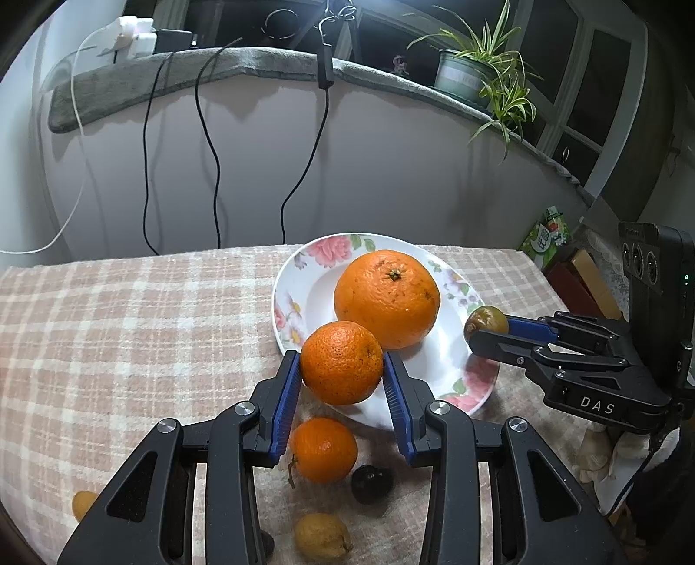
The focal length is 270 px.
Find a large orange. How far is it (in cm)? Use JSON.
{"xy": [386, 298], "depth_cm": 15.7}
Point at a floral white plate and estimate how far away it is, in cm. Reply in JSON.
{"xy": [439, 373], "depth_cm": 18.3}
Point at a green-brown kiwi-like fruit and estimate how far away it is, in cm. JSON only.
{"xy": [486, 321], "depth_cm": 15.8}
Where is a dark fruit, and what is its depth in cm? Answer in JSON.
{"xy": [372, 483], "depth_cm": 11.3}
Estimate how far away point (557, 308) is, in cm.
31.4
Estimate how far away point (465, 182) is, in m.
0.486
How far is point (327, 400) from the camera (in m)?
0.107
